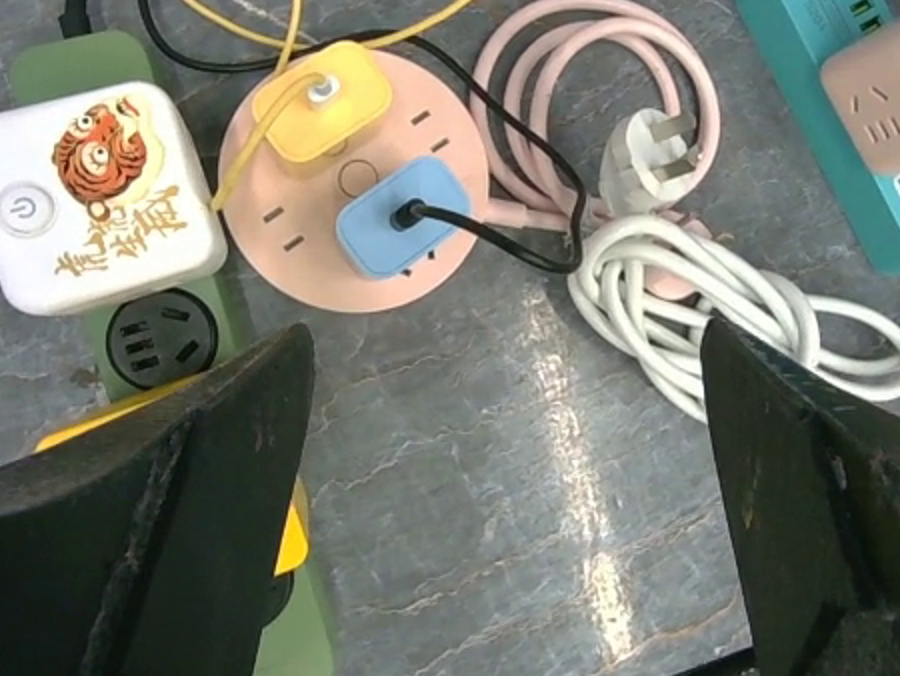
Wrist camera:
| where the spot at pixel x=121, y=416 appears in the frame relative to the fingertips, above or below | below |
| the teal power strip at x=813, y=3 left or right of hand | right |
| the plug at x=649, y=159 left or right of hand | right |
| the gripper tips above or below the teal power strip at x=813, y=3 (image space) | below |
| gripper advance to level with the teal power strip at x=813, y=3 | 8.7 in |
